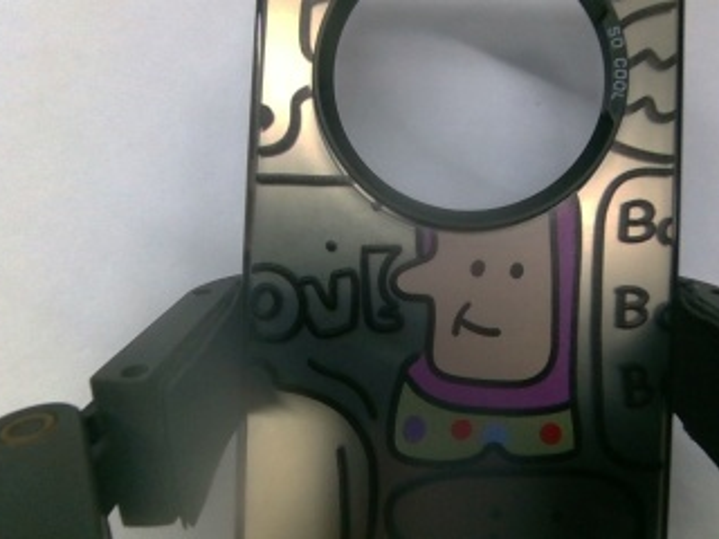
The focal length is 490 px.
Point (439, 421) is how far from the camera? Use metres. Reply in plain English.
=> Measured from the camera, point (439, 421) is 0.075m away.
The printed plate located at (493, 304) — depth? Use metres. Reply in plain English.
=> Measured from the camera, the printed plate located at (493, 304) is 0.074m away.
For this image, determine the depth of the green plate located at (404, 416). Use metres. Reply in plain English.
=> I don't see the green plate anywhere in the frame.
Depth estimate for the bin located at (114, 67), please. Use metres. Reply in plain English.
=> I don't see the bin anywhere in the frame.
